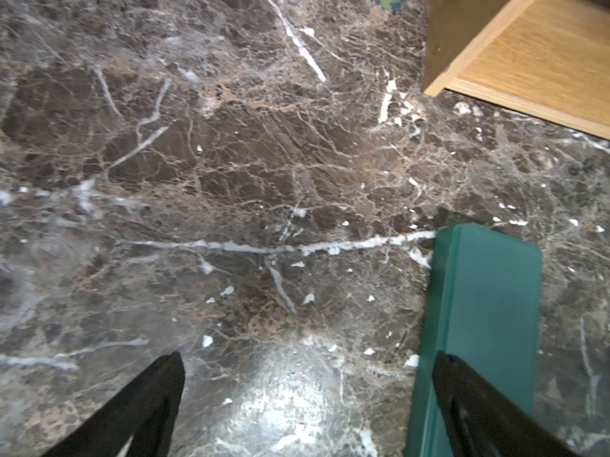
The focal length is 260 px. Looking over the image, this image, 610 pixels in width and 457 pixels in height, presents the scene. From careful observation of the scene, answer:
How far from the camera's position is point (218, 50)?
19.2cm

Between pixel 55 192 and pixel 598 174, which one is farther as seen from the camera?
pixel 598 174

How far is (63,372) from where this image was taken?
0.152m

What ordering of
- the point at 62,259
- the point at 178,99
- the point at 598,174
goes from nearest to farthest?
the point at 62,259 → the point at 178,99 → the point at 598,174

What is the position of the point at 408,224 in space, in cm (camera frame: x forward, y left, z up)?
(19.7, -8.0, 0.3)

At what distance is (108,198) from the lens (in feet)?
0.549

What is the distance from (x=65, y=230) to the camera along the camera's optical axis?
0.529 feet

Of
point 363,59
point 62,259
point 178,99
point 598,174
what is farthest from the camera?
point 598,174

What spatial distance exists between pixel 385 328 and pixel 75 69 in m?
0.271

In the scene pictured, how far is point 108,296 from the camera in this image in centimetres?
16.0

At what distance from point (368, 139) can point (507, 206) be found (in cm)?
13.1

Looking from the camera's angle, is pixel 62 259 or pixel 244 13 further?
pixel 244 13

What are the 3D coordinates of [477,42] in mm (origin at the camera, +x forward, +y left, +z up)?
(160, -111, 112)

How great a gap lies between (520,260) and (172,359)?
0.705ft

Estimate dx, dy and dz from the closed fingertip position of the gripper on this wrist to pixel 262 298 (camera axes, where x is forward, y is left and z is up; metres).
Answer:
(0.077, 0.030, 0.005)

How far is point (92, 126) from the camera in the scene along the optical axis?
6.74 inches

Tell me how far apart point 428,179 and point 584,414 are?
209 mm

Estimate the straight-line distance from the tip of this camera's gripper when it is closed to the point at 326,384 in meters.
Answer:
0.091

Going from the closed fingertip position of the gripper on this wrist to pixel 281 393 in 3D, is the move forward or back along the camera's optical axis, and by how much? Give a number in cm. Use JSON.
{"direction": "forward", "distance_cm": 7.1}

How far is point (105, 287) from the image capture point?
16.1 cm

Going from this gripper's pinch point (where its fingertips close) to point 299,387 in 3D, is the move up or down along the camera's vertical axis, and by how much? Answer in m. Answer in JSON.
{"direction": "down", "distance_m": 0.049}

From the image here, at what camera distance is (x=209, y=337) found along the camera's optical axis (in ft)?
0.543

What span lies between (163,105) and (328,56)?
131mm

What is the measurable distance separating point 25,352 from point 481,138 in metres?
0.348

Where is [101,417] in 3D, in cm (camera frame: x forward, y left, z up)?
(6.6, 5.1, -4.4)

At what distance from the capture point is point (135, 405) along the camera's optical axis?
0.073 m

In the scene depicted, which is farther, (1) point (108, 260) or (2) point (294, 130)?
(2) point (294, 130)
